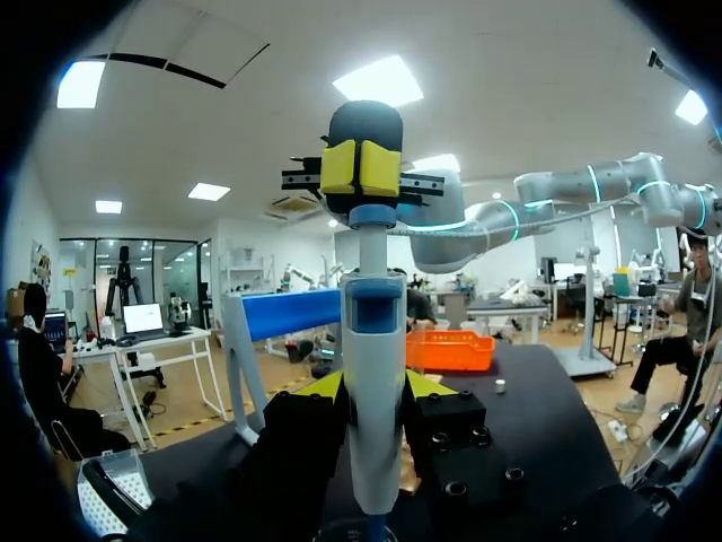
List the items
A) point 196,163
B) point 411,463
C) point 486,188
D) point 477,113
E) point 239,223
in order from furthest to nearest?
1. point 239,223
2. point 486,188
3. point 196,163
4. point 477,113
5. point 411,463

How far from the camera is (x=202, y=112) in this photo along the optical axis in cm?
132.4

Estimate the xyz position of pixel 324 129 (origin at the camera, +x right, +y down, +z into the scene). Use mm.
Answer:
(-505, -1597, 2092)

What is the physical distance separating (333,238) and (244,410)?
6.131m

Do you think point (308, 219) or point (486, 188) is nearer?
point (486, 188)

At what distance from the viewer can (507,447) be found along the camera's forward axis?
0.896 ft

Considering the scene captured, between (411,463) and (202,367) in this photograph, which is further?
(202,367)

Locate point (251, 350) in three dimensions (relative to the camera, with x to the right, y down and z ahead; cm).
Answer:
(-17.0, 9.5, 29.5)

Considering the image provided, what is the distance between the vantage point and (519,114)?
168.7 centimetres

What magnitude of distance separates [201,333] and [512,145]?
3847 millimetres

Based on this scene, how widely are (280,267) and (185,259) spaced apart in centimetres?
250.0

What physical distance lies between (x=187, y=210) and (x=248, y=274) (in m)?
1.913

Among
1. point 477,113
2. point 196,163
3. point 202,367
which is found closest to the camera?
point 477,113

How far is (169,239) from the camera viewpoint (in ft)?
13.137

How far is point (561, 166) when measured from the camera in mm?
2566

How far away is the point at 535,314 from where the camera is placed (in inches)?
61.72

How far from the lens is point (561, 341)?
8.621 ft

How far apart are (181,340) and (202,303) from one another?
445.2cm

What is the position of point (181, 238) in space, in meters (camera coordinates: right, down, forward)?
(-4.535, -1.038, 4.261)

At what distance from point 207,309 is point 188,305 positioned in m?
4.240

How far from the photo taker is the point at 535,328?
1.606 meters

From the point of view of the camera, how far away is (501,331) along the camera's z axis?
2.697 m

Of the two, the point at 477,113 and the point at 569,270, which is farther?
the point at 569,270
